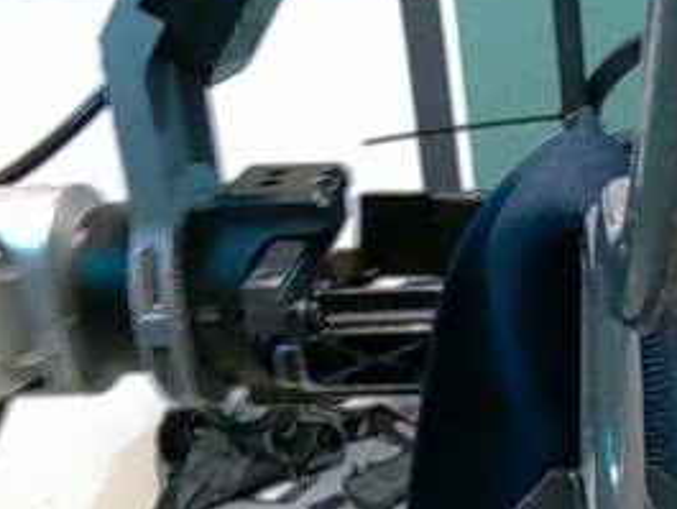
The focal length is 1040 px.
Q: Estimate depth: point (34,223).
A: 11.7 in.
Q: Estimate depth: point (318,170).
A: 11.9 in.
Q: Estimate depth: point (318,295).
A: 11.0 in.
Q: Estimate depth: point (210,172).
A: 11.8 in.
Q: Estimate depth: point (144,147).
A: 11.1 in.
Q: Estimate depth: point (315,257).
A: 11.2 in.
Q: What is the distance between the camera and point (504,436)?
A: 5.1 in.
Q: What's the spatial distance between point (210,172) and point (34,223)?
A: 1.9 in.
